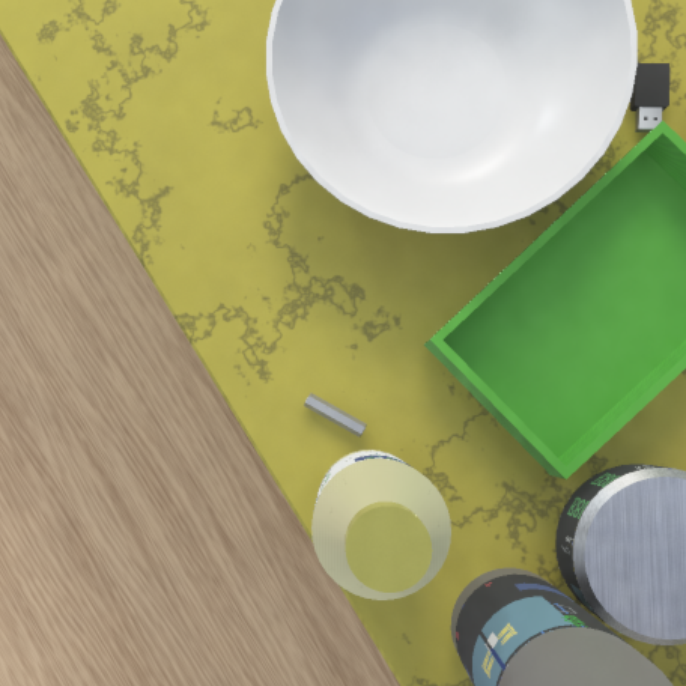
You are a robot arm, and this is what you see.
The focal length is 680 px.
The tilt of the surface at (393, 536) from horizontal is 0 degrees.
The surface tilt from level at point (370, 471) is 60 degrees.
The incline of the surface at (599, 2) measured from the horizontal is 58 degrees.
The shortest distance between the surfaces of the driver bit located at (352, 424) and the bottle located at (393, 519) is 7 millimeters.
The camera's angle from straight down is 6 degrees.
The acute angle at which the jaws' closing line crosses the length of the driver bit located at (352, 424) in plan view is 30 degrees.
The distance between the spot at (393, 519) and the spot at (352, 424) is 130 millimeters.
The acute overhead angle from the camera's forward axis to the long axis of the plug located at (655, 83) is 2 degrees.
